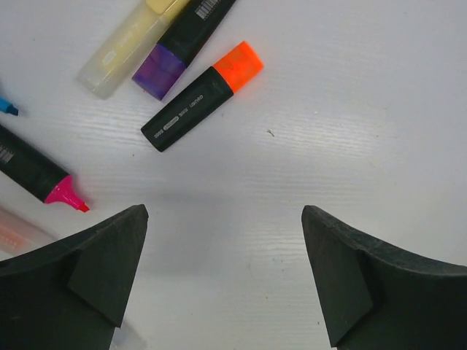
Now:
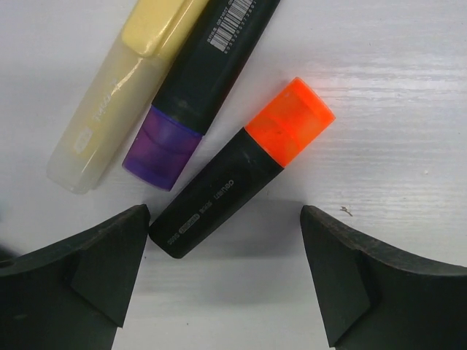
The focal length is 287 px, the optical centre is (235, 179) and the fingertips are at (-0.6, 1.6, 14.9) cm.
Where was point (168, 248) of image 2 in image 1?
[154, 141]
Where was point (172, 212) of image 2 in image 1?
[160, 116]
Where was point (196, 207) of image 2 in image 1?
[177, 112]
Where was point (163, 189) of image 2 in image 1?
[157, 98]
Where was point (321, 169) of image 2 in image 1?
[255, 103]
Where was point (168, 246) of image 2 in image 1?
[154, 140]
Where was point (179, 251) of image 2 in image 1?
[162, 145]
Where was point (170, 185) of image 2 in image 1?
[161, 96]
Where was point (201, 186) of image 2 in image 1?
[182, 98]
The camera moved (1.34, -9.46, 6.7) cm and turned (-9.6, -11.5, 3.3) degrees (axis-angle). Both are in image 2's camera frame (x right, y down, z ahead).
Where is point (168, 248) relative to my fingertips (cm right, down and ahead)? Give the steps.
Match in image 1: (154, 141)
Lens distortion: small
With the camera's turn undone = (154, 141) rotated by (9.6, 11.5, -3.3) degrees = (209, 96)
Parallax in y = 96 - 248 = -152 px
Pixels from centre = 96 - 179 = -83 px
Depth = (focal length · move down - pixels from centre · move ahead) / parallax = (287 · (-9.46) - (-83) · 6.7) / (-152) = (-2715.02 - (-556.1)) / (-152) = -2158.92 / (-152) = 14.2 cm
Right of the camera = (x - centre x) · depth / focal length = (168 - 235) · 14.2 / 287 = -3.3 cm
Down from the camera = (y - centre y) · depth / focal length = (248 - 179) · 14.2 / 287 = 3.4 cm
From the fingertips = (right, down, depth) - fingertips = (-3.3, 3.4, 14.2) - (-0.6, 1.6, 14.9) = (-2.7, 1.8, -0.7) cm
Between the fingers? maybe
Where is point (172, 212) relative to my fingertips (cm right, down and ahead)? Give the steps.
Match in image 1: (160, 116)
Lens distortion: small
With the camera's turn undone = (160, 116) rotated by (9.6, 11.5, -3.3) degrees = (212, 69)
Parallax in y = 69 - 212 = -143 px
Pixels from centre = 69 - 179 = -110 px
Depth = (focal length · move down - pixels from centre · move ahead) / parallax = (287 · (-9.46) - (-110) · 6.7) / (-143) = (-2715.02 - (-737)) / (-143) = -1978.02 / (-143) = 13.8 cm
Right of the camera = (x - centre x) · depth / focal length = (172 - 235) · 13.8 / 287 = -3.0 cm
Down from the camera = (y - centre y) · depth / focal length = (212 - 179) · 13.8 / 287 = 1.6 cm
From the fingertips = (right, down, depth) - fingertips = (-3.0, 1.6, 13.8) - (-0.6, 1.6, 14.9) = (-2.4, 0.0, -1.1) cm
Between the fingers? maybe
